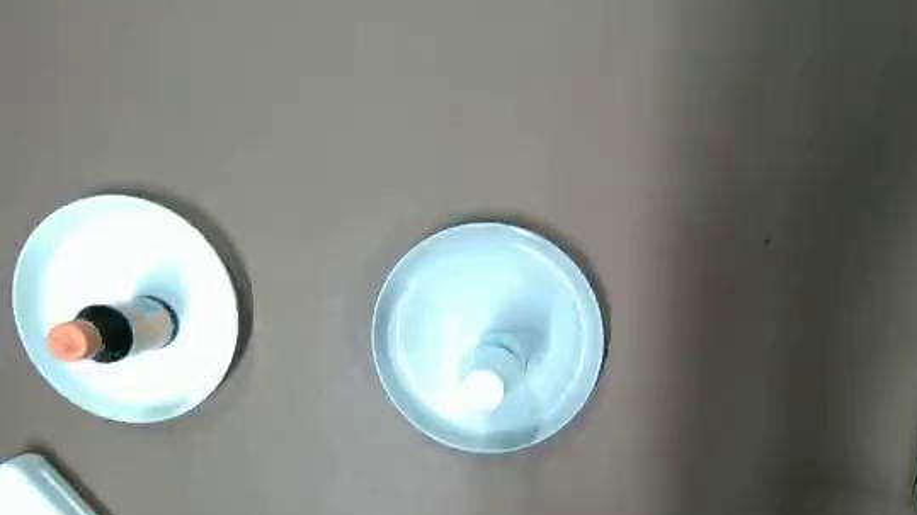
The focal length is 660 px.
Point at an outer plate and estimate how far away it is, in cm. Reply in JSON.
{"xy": [108, 247], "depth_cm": 52.7}
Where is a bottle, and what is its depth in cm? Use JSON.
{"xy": [111, 332], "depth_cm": 47.2}
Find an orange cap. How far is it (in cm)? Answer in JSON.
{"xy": [74, 340], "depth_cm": 44.9}
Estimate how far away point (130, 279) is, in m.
0.534
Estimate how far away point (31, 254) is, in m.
0.523
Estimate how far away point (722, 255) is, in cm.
52.4
